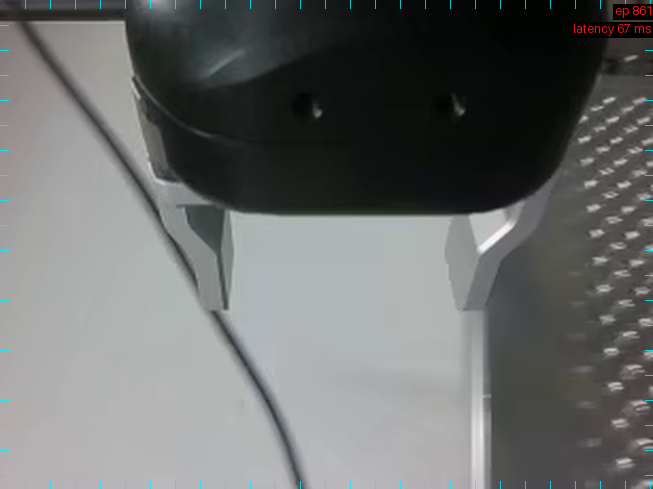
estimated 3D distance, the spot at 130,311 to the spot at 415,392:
17.5 cm.
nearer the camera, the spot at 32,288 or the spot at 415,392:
The spot at 415,392.
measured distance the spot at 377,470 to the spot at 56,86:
40.9 cm.
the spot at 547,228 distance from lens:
40.3 cm.
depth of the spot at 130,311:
38.4 cm.
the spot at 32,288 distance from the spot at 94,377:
8.3 cm.
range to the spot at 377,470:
31.8 cm.
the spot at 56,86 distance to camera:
53.2 cm.
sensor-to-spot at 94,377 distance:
35.9 cm.
